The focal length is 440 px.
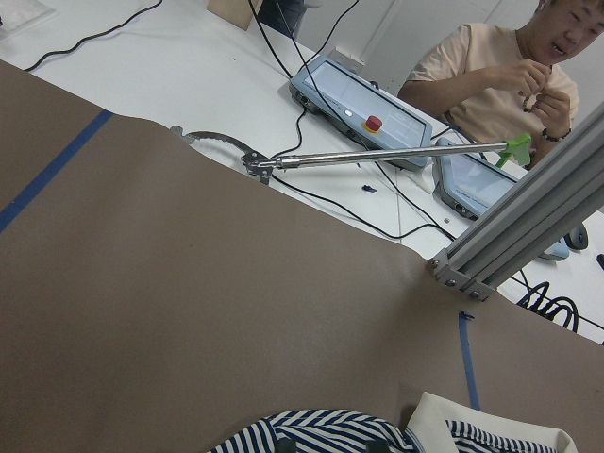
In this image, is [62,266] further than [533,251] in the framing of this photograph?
No

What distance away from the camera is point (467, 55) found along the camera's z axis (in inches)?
48.80

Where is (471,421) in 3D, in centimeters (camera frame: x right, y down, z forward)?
(13.8, 15.7, 35.8)

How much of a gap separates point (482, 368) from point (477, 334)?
3.8 cm

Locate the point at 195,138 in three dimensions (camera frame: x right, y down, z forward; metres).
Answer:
(-0.146, -0.124, 0.601)

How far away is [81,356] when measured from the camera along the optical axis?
0.262 metres

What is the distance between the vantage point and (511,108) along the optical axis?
1.203m

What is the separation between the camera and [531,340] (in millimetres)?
484

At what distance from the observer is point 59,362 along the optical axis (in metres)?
0.255

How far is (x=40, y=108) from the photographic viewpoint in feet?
1.240

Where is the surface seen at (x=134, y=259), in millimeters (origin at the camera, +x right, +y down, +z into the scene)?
(-123, 22, 322)

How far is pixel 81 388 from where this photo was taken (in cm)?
25.1

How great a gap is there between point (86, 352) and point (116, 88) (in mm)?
468

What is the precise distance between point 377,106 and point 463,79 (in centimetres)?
33.1

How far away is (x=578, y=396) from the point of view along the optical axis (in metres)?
0.456

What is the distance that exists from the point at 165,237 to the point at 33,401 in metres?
0.147

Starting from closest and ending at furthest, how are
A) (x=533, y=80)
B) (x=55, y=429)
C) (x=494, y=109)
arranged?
1. (x=55, y=429)
2. (x=533, y=80)
3. (x=494, y=109)

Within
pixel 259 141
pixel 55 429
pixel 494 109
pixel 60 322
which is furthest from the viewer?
pixel 494 109

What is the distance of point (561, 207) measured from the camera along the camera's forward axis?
0.378m

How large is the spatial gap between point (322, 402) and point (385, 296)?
137 mm

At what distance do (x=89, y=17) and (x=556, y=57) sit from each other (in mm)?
1120

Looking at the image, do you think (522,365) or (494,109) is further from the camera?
(494,109)

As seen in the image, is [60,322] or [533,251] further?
[533,251]
